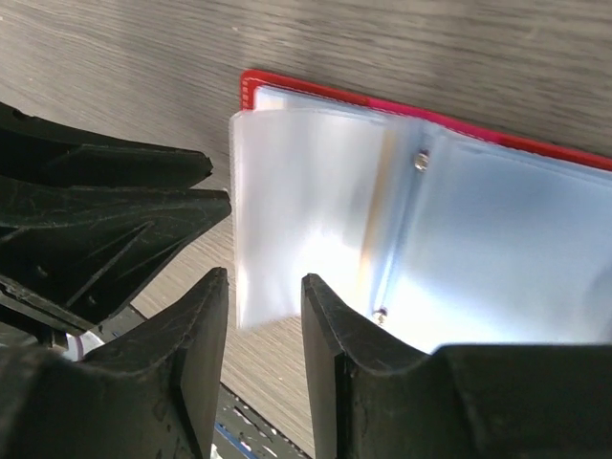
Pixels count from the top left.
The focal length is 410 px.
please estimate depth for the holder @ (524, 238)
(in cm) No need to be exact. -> The camera is separated from the holder @ (524, 238) by 12 cm.
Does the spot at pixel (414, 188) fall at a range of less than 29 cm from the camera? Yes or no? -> yes
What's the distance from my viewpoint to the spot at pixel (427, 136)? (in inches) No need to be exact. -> The z-distance from the camera to the spot at pixel (427, 136) is 5 in.
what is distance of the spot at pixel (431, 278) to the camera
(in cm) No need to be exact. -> From the viewpoint of this photo, the spot at pixel (431, 278) is 15 cm away.
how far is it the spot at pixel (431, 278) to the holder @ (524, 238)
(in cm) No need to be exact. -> The distance of the spot at pixel (431, 278) from the holder @ (524, 238) is about 3 cm.
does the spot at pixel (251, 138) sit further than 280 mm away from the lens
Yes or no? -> no
